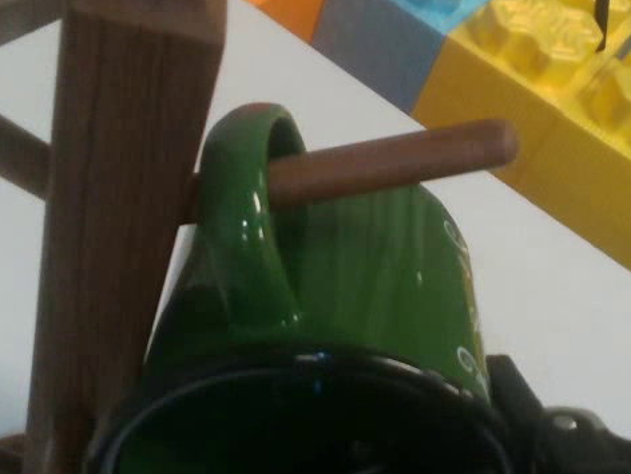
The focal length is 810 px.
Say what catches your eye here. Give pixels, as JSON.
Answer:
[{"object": "green mug", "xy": [361, 283]}]

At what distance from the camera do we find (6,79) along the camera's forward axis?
531 millimetres

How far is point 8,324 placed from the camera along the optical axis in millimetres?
427

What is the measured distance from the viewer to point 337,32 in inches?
37.51

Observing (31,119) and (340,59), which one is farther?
(340,59)

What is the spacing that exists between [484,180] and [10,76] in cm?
33.2

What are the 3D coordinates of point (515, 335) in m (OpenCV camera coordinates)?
(0.127, 0.063, 0.509)

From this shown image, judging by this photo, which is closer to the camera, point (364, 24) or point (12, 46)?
point (12, 46)

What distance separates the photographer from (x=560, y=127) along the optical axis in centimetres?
85.8

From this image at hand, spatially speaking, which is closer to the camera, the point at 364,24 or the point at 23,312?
the point at 23,312

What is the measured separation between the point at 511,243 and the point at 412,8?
42.4 centimetres

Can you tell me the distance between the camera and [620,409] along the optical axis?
495 millimetres

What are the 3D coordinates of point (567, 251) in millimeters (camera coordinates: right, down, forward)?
(178, 10, 570)

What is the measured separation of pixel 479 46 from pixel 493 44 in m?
0.017

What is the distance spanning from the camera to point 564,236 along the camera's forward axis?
1.899ft

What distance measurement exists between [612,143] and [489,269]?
375mm

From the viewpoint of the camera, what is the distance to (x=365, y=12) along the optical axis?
3.021 feet

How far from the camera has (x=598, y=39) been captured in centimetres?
90.1
